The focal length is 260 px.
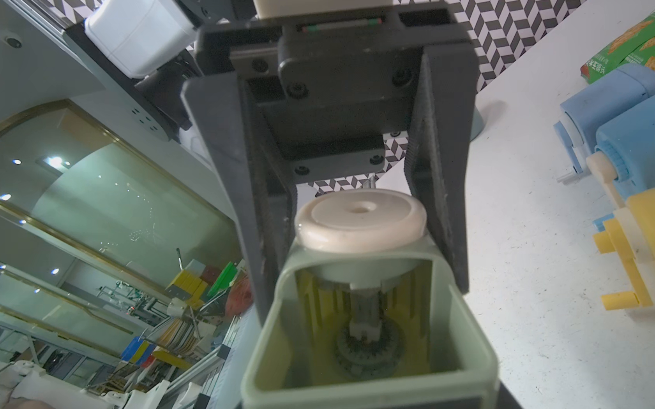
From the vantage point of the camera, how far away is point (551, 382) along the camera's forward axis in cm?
18.2

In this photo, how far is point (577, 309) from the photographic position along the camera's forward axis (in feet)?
0.642

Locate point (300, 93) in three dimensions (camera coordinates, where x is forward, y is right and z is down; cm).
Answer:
(9.7, -0.9, -3.8)

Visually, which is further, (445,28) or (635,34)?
(635,34)

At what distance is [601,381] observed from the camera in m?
0.163

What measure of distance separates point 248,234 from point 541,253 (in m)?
0.288

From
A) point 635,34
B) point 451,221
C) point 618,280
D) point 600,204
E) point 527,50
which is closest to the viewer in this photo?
point 451,221

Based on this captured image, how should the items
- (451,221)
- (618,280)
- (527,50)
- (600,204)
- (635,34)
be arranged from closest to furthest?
(451,221) → (618,280) → (600,204) → (635,34) → (527,50)

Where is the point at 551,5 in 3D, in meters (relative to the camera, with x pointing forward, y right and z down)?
(0.495, 0.461, -0.384)

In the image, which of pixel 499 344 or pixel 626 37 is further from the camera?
pixel 626 37

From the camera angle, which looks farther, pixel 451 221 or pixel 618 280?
pixel 618 280

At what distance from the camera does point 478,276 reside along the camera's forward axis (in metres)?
0.278

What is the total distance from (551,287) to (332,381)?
0.815 feet

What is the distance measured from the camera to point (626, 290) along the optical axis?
180mm

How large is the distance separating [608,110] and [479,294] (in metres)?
0.198

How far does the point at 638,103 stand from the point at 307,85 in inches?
11.51

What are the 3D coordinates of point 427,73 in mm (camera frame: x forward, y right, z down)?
(80, 32, -39)

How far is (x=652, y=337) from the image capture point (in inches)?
6.16

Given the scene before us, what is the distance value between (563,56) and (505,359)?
48.3 centimetres

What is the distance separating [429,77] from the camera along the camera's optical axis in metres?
0.080

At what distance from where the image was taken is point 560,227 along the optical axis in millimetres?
245

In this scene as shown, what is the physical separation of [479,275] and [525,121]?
10.10 inches

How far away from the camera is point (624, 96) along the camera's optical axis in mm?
202
